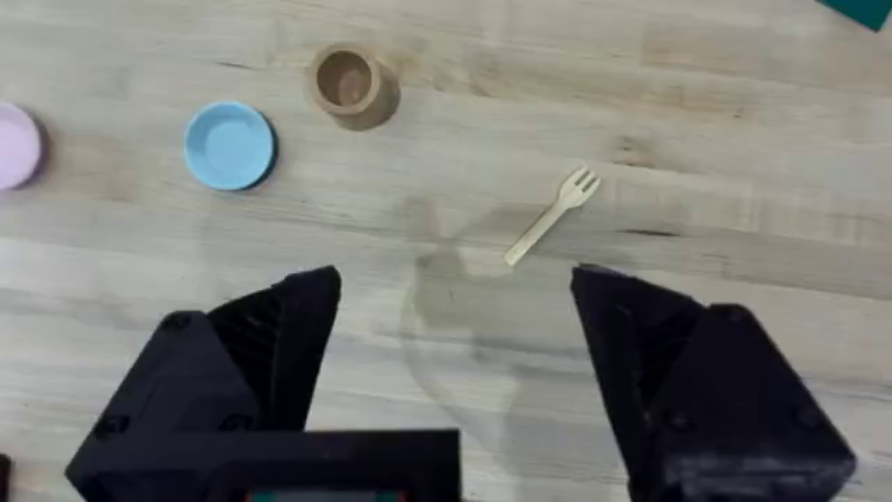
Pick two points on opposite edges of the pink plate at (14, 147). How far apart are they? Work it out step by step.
Physical span: about 6.6 cm
Edges: (22, 109), (22, 184)
Span in pixels = 184 - 109 = 75 px
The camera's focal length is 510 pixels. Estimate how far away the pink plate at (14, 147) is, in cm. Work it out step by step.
Depth = focal length * physical span / span in pixels = 510 * 6.6 / 75 = 44.9 cm
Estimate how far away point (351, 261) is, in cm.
46.2
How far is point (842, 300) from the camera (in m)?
0.462
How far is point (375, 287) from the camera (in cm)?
46.3
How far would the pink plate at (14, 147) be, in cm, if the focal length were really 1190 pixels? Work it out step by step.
Depth = focal length * physical span / span in pixels = 1190 * 6.6 / 75 = 104.7 cm
